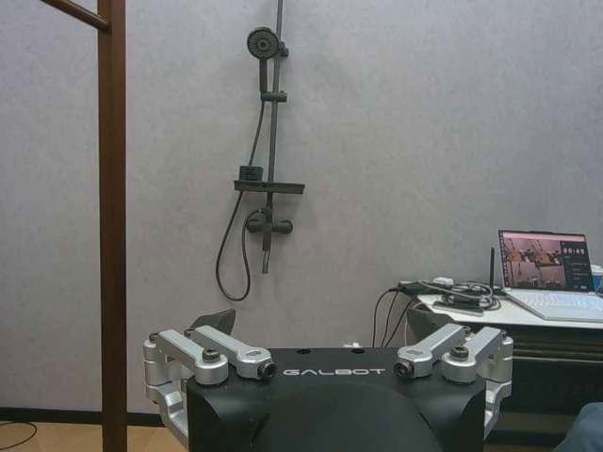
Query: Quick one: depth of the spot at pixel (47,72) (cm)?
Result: 152.9
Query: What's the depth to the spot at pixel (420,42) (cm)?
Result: 152.5
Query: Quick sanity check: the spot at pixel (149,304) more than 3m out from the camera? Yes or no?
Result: No
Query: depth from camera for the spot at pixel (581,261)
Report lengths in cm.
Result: 140.5
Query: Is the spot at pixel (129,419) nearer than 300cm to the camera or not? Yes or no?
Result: Yes
